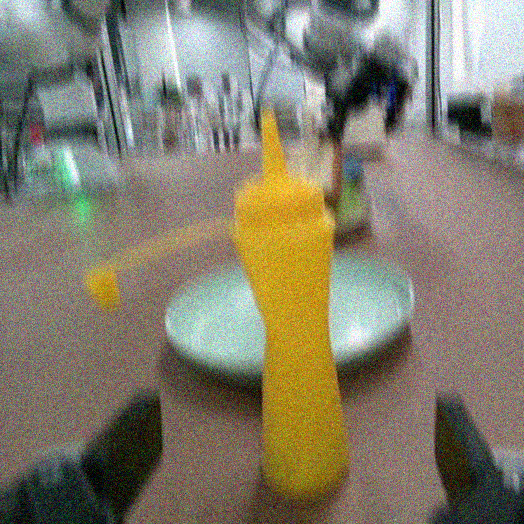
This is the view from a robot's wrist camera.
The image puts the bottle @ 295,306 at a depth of 18.8cm.
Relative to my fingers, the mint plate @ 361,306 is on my right.
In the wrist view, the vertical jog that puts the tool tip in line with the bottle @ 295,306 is 2.8cm up.
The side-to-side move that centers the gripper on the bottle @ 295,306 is 0.4cm left.
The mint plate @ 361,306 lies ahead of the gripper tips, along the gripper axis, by 23.3cm.
